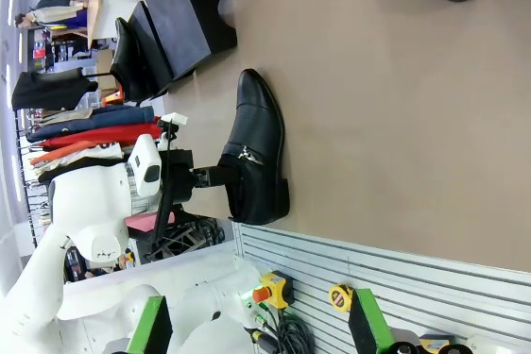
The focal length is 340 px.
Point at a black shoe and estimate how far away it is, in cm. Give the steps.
Location: (259, 199)
Edges: (246, 70), (257, 223)
Apparent size = √((257 - 246)² + (223 - 70)²) = 153 px
Actual size ≈ 26.8 cm
Depth = focal length × actual size / apparent size = 340 × 26.8 / 153 = 59.6 cm
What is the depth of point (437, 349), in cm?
47.4
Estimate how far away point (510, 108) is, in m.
0.254
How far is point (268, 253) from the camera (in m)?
0.984
